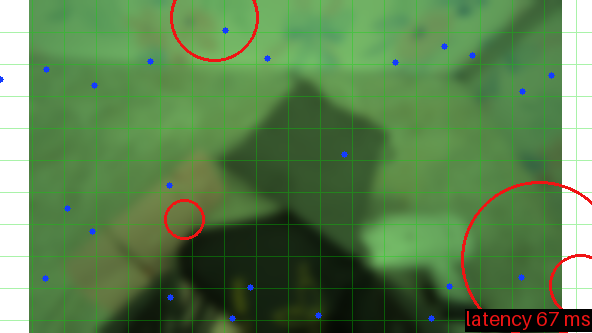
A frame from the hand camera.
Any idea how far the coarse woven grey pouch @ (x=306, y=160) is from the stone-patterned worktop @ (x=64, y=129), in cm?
Best guess: 34.0 centimeters.
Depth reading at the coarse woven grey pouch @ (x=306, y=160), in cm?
The coarse woven grey pouch @ (x=306, y=160) sits about 33.9 centimeters away.
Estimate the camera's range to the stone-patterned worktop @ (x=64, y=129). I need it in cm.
26.6 centimeters, roughly.
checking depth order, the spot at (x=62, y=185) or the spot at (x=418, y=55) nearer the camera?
The nearer one is the spot at (x=62, y=185).
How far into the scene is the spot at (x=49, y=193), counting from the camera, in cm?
About 23.2 centimeters from the camera.
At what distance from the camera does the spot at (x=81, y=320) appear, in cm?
20.1 centimeters from the camera.
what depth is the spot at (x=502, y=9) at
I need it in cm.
Around 53.6 centimeters.
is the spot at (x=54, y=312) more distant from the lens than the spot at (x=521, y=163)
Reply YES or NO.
NO.
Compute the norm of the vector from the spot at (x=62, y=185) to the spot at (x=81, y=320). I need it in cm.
Around 14.7 centimeters.
